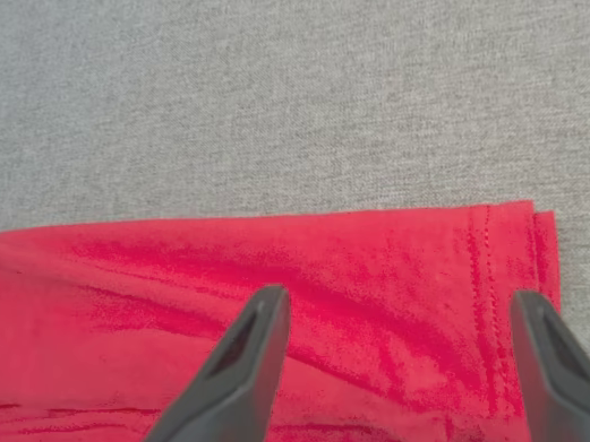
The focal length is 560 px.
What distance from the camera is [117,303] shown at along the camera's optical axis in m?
0.211

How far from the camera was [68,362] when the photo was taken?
0.214 meters

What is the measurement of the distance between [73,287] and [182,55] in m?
0.107

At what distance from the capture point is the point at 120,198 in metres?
0.239

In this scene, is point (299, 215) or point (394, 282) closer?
point (394, 282)

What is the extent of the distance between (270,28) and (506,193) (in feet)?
0.404

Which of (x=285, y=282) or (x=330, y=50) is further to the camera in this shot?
(x=330, y=50)

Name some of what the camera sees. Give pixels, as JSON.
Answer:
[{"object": "stitched hem", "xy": [498, 300]}]

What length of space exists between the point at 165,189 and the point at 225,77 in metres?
0.051

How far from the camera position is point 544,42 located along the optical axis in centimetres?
17.6

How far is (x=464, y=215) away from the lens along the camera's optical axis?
0.154 metres

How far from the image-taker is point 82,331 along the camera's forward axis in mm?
215

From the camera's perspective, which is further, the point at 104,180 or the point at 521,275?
the point at 104,180

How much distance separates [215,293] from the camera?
192 mm

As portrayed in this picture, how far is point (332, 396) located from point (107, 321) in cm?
9.5

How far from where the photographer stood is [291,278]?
0.579ft

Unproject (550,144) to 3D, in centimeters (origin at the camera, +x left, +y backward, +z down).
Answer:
(-7.8, -16.3, -2.4)

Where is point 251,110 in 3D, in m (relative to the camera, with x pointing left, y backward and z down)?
(0.016, -0.223, -0.043)
